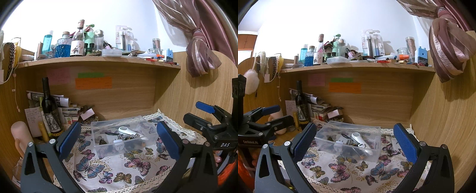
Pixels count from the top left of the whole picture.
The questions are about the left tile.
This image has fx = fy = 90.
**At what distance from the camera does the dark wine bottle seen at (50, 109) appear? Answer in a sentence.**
From where the picture was taken, the dark wine bottle seen at (50, 109) is about 27.0 centimeters away.

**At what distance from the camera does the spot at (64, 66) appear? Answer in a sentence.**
From where the picture was taken, the spot at (64, 66) is about 36.2 centimeters away.

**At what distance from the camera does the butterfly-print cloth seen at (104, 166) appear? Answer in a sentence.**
From where the picture was taken, the butterfly-print cloth seen at (104, 166) is about 23.7 centimeters away.

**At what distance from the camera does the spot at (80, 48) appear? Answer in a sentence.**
From where the picture was taken, the spot at (80, 48) is about 26.6 centimeters away.

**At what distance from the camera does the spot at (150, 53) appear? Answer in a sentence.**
From where the picture was taken, the spot at (150, 53) is about 36.8 centimeters away.

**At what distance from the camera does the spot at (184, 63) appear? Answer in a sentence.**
From where the picture was taken, the spot at (184, 63) is about 36.2 centimeters away.

